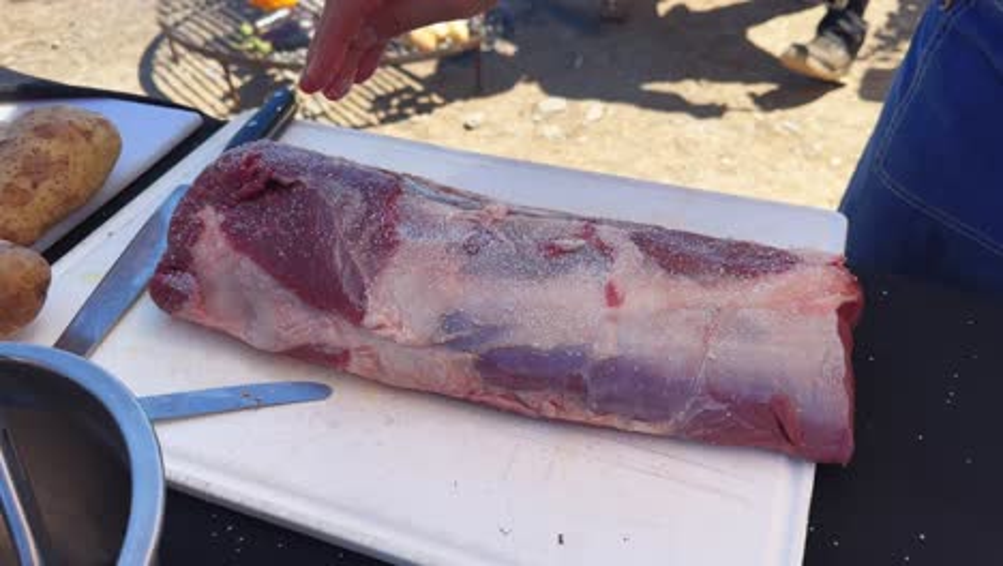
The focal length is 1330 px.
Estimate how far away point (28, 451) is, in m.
0.54
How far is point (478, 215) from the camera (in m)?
0.73
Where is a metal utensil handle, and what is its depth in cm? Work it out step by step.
Pixel: (230, 399)
Edge pixels: (144, 408), (328, 389)
Span in pixels = sqrt((328 - 144)^2 + (408 - 389)^2) = 185 px
Physical span: about 9.7 cm
Distance = focal length * physical span / span in pixels = 1330 * 9.7 / 185 = 69.7 cm
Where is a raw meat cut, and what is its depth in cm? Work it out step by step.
Pixel: (517, 303)
Edge pixels: (170, 232), (851, 374)
Span in pixels = sqrt((851 - 170)^2 + (374 - 232)^2) = 696 px
Physical span: about 36.5 cm
Distance = focal length * physical span / span in pixels = 1330 * 36.5 / 696 = 69.7 cm
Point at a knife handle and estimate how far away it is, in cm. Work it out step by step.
Pixel: (266, 118)
Edge pixels: (226, 149), (294, 93)
Span in pixels = sqrt((294 - 226)^2 + (149 - 93)^2) = 88 px
Physical span: about 5.7 cm
Distance = focal length * physical span / span in pixels = 1330 * 5.7 / 88 = 86.1 cm
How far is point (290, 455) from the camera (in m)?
0.68
